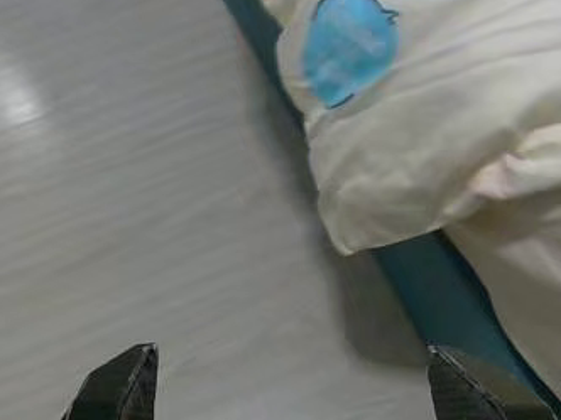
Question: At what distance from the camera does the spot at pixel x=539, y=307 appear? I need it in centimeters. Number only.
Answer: 47.4

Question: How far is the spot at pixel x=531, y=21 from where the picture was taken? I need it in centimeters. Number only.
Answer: 42.1

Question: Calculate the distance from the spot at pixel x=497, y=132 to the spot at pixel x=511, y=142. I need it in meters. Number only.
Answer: 0.010

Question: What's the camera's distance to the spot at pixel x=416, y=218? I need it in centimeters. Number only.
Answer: 49.0

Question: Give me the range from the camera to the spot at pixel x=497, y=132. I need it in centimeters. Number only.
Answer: 42.2

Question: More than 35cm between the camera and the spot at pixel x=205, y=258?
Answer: Yes.

